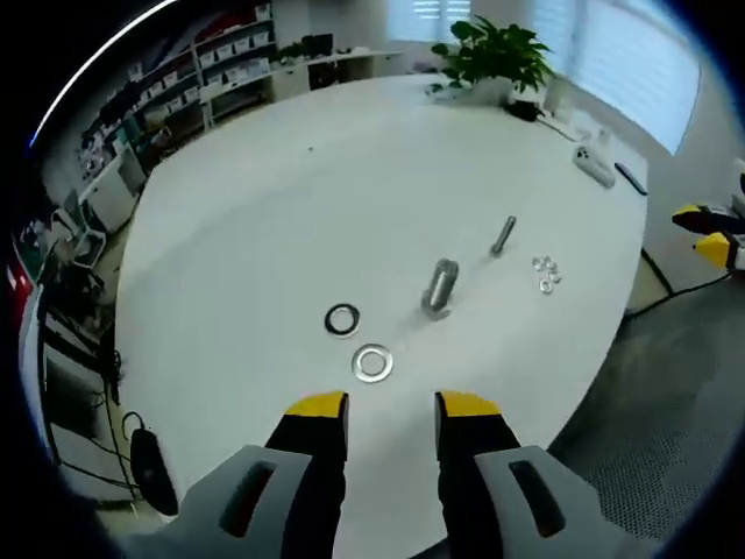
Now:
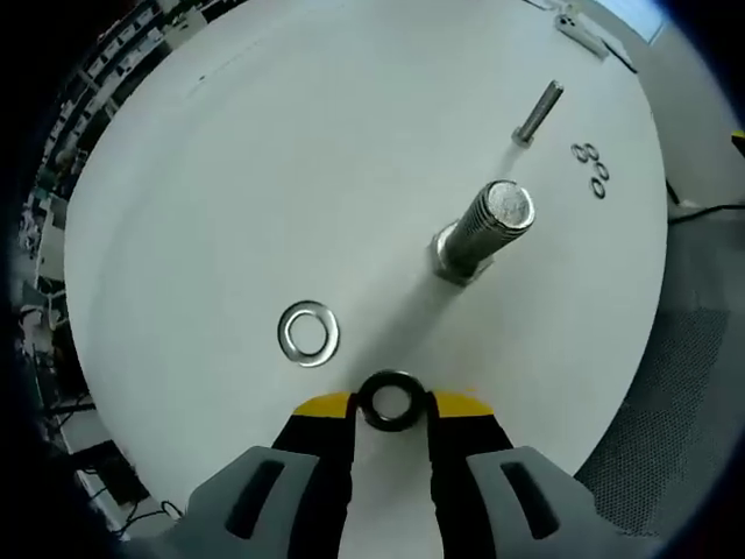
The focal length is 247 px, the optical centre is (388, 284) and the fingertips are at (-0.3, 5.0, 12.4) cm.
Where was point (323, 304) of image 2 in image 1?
[355, 308]
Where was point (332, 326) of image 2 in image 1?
[358, 320]
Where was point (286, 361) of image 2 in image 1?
[327, 334]
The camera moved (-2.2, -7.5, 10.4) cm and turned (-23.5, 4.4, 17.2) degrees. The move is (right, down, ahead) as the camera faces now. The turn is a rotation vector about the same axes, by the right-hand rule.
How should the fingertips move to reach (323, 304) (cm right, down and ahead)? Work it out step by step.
In image 1: (355, 308)
Lens distortion: small
With the camera's turn undone = (355, 308) rotated by (23.5, -4.4, -17.2) degrees = (327, 218)
Shift in y = 218 - 304 = -86 px
Pixels from centre = 218 - 284 = -66 px
Depth = (focal length * move down - pixels from centre * move ahead) / shift = (247 * (-7.5) - (-66) * 10.4) / (-86) = (-1852.5 - (-686.4)) / (-86) = -1166.1 / (-86) = 13.6 cm
Right of the camera = (x - centre x) * depth / focal length = (323 - 388) * 13.6 / 247 = -3.6 cm
Down from the camera = (y - centre y) * depth / focal length = (304 - 284) * 13.6 / 247 = 1.1 cm
From the fingertips = (right, down, depth) - fingertips = (-3.6, 1.1, 13.6) - (-0.3, 5.0, 12.4) = (-3.3, -3.9, 1.2) cm
Between the fingers? no
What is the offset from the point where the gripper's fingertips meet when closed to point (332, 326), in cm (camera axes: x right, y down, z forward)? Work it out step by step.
In image 1: (358, 320)
Lens distortion: small
With the camera's turn undone = (358, 320) rotated by (23.5, -4.4, -17.2) degrees = (335, 229)
Shift in y = 229 - 326 = -97 px
Pixels from centre = 229 - 284 = -55 px
Depth = (focal length * move down - pixels from centre * move ahead) / shift = (247 * (-7.5) - (-55) * 10.4) / (-97) = (-1852.5 - (-572)) / (-97) = -1280.5 / (-97) = 13.2 cm
Right of the camera = (x - centre x) * depth / focal length = (332 - 388) * 13.2 / 247 = -3.0 cm
Down from the camera = (y - centre y) * depth / focal length = (326 - 284) * 13.2 / 247 = 2.2 cm
From the fingertips = (right, down, depth) - fingertips = (-3.0, 2.2, 13.2) - (-0.3, 5.0, 12.4) = (-2.7, -2.8, 0.8) cm
Between the fingers? no
